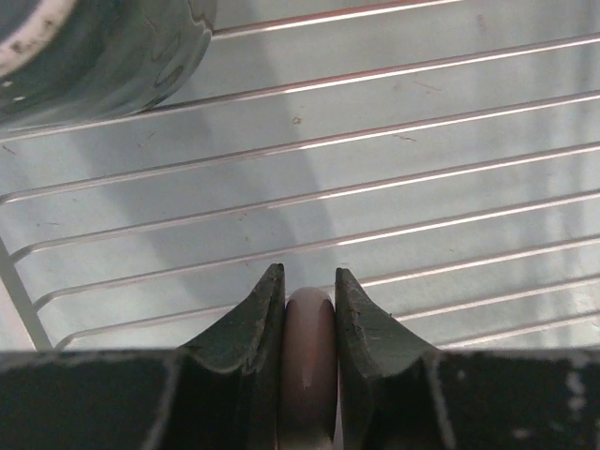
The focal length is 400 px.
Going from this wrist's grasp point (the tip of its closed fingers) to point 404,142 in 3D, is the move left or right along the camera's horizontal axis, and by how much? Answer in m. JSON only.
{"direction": "right", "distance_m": 0.051}

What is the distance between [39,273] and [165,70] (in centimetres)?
16.8

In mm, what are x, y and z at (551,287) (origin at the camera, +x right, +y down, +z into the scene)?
(166, 41, 256)

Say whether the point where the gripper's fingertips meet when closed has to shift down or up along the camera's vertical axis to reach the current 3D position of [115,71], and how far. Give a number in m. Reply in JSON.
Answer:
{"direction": "up", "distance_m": 0.053}

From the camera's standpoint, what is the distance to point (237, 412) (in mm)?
54

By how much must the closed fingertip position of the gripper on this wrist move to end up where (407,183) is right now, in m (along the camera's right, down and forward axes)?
(0.055, -0.042, 0.075)

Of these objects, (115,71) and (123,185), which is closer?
(115,71)

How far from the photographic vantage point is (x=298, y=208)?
22.7 centimetres

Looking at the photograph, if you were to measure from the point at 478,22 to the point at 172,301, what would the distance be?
0.226 metres

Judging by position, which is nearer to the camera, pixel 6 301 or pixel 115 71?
pixel 115 71

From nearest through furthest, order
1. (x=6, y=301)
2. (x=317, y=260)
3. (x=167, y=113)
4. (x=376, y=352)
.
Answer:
1. (x=376, y=352)
2. (x=6, y=301)
3. (x=167, y=113)
4. (x=317, y=260)

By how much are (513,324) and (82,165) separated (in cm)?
28.0

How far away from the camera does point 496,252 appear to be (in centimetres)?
24.5

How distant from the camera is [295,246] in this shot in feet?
0.771

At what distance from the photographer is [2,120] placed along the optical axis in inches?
3.39

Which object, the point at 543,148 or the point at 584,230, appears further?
the point at 584,230

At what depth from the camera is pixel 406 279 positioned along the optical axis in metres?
0.248

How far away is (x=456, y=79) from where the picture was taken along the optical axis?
20.6cm

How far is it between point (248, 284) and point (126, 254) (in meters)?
0.071

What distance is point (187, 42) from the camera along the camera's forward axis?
13.3 cm

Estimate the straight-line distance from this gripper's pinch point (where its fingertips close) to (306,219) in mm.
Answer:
83

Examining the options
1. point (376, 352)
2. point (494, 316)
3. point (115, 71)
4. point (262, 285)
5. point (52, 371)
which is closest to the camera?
point (52, 371)

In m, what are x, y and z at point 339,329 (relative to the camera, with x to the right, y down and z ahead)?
(0.010, 0.025, 0.096)

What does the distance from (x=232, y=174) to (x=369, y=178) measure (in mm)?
75

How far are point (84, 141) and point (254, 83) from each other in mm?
91

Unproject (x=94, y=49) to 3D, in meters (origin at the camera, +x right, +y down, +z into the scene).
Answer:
(-0.040, -0.034, 0.080)

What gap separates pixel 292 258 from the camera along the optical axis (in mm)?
238
